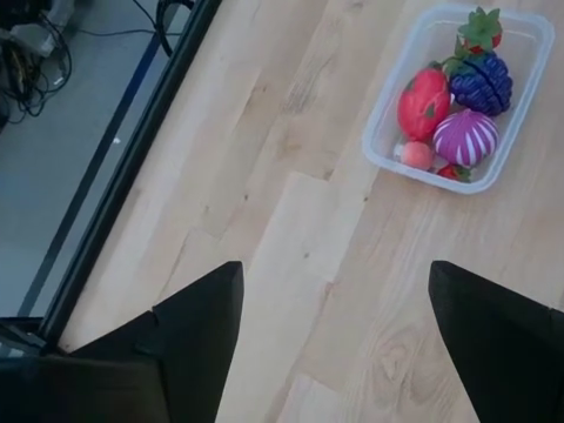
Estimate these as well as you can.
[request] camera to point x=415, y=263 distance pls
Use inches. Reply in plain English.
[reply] The distance between the lens and point x=415, y=263 is 13.9 inches.
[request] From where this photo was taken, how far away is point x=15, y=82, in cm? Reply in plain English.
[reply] Point x=15, y=82 lies at roughly 219.3 centimeters from the camera.
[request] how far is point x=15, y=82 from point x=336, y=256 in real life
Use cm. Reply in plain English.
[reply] Measured point to point, point x=336, y=256 and point x=15, y=82 are 249.0 centimeters apart.
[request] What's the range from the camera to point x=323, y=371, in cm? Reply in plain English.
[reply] Looking through the camera, point x=323, y=371 is about 35.9 centimeters away.
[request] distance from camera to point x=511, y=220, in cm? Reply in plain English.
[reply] Point x=511, y=220 appears at a camera distance of 33.0 centimeters.
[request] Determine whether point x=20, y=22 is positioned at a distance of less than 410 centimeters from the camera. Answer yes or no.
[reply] Yes.
